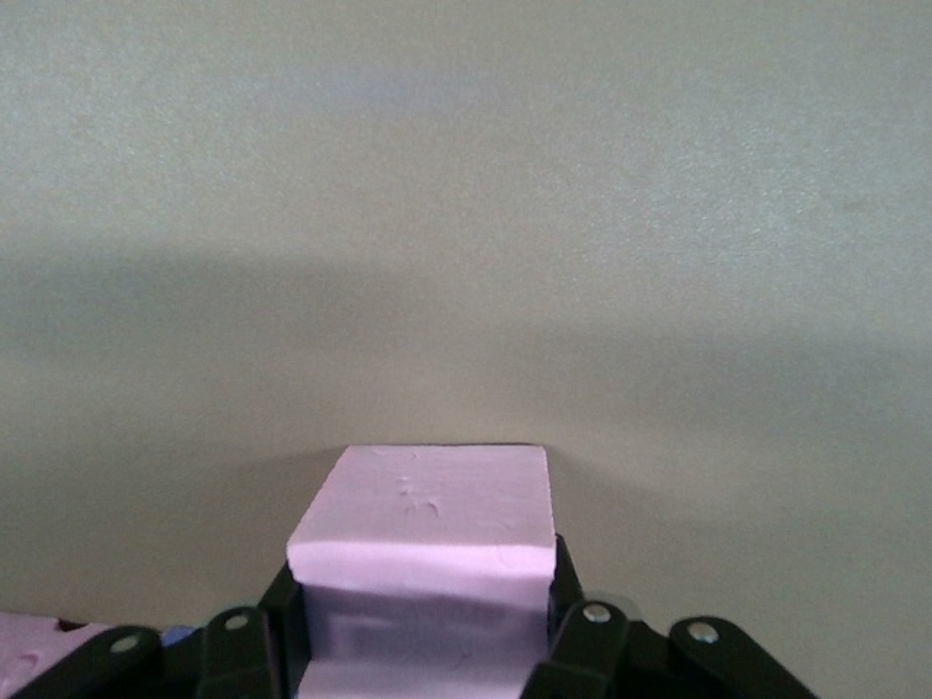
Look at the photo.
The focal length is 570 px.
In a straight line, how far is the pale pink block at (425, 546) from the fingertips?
44 mm
